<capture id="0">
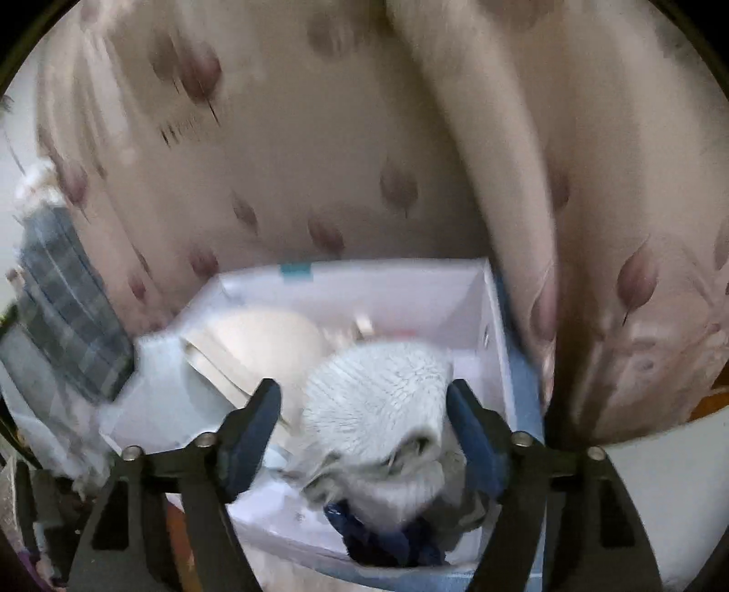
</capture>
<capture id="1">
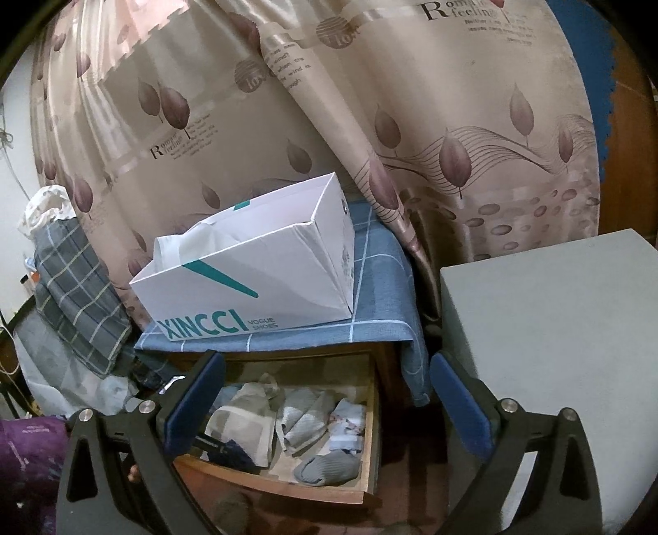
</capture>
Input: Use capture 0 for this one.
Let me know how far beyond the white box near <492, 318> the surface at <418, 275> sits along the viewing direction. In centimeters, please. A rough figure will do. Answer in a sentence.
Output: Along the optical axis, the surface at <418, 275> is offset behind the white box near <492, 318> by 6 cm.
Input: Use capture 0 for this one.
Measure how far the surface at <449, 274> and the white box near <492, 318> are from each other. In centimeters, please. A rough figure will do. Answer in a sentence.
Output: The 3D distance between the surface at <449, 274> and the white box near <492, 318> comes to 6 cm.
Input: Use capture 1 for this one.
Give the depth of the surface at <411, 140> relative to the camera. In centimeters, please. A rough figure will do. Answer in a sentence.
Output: The surface at <411, 140> has a depth from the camera of 41 cm.
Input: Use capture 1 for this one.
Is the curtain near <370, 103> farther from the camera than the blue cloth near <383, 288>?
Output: Yes
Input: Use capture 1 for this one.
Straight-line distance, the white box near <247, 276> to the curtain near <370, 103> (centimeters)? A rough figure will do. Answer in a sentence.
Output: A string stretched from the white box near <247, 276> to the curtain near <370, 103> would measure 42 cm.
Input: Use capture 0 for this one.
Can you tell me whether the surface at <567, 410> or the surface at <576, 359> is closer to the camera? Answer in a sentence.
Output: Of the surface at <567, 410> and the surface at <576, 359>, the one in front from the camera's view is the surface at <576, 359>.
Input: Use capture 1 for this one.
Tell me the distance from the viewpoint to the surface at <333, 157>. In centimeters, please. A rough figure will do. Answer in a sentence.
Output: Along the camera's viewing axis, the surface at <333, 157> is 51 cm out.
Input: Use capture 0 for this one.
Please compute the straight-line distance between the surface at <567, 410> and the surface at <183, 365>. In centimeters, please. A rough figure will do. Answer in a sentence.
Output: As the crow flies, the surface at <567, 410> to the surface at <183, 365> is 59 cm.
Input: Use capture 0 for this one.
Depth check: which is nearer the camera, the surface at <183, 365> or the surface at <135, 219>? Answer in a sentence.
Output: In the comparison between the surface at <183, 365> and the surface at <135, 219>, the closer to the camera is the surface at <183, 365>.
